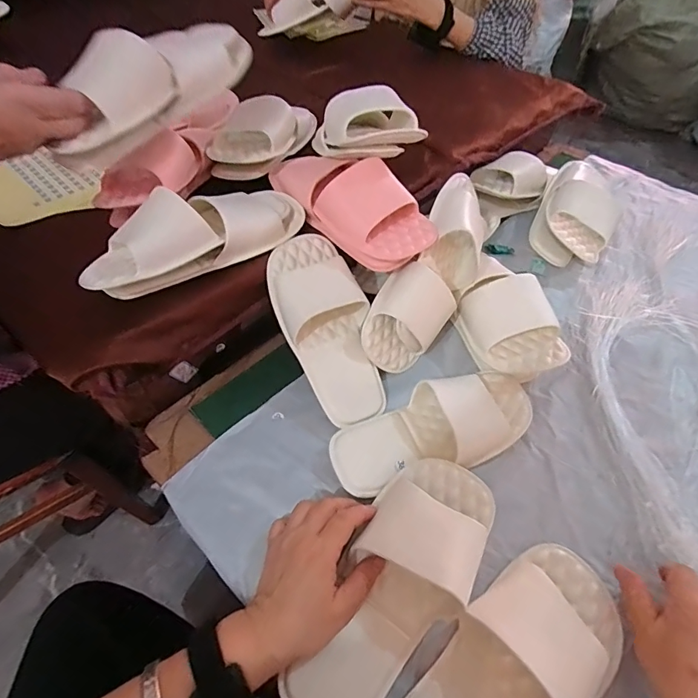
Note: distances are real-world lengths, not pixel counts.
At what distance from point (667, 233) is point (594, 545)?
0.560 meters

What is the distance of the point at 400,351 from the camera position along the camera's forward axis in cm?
52.2

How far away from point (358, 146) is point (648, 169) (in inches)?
94.91

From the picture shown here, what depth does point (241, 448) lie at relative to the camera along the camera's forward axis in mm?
462

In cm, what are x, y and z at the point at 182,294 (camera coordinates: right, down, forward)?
(-17.4, -5.7, 46.0)

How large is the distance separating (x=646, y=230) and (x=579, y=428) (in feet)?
1.414

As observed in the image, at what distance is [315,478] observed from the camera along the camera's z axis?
1.468 feet

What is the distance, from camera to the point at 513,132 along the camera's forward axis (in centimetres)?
73.6

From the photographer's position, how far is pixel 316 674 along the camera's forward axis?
0.335 metres

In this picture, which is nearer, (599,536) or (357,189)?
(599,536)

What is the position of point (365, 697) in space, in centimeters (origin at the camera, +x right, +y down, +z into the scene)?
(1.2, 25.9, 32.6)

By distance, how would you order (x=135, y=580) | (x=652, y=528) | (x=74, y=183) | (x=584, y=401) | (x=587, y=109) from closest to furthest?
(x=652, y=528) → (x=584, y=401) → (x=74, y=183) → (x=587, y=109) → (x=135, y=580)

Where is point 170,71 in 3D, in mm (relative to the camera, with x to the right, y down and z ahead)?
(-164, -255, 402)

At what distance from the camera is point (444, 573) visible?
1.136 feet

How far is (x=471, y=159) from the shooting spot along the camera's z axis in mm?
659

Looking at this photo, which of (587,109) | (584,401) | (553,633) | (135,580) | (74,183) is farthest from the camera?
(135,580)

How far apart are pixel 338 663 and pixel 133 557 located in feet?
2.837

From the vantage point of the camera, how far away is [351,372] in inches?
19.44

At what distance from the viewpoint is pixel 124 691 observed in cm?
29.9

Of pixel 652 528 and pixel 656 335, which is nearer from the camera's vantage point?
pixel 652 528

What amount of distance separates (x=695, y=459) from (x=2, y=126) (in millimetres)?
735

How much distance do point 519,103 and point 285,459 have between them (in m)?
0.748

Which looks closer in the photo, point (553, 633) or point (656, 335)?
point (553, 633)
